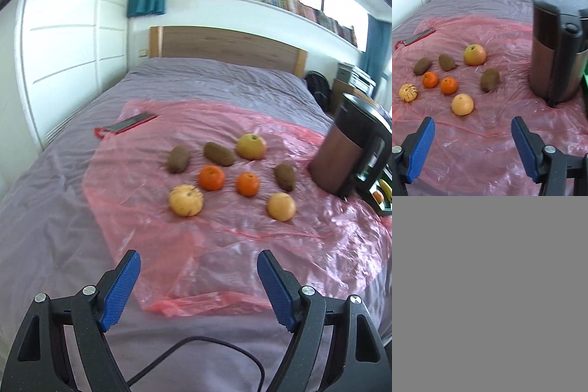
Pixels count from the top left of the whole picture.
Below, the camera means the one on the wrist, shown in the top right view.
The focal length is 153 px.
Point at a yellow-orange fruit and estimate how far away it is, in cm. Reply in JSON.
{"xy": [462, 104], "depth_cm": 34.2}
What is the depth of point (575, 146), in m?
0.22
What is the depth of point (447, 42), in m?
0.56
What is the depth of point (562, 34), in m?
0.16
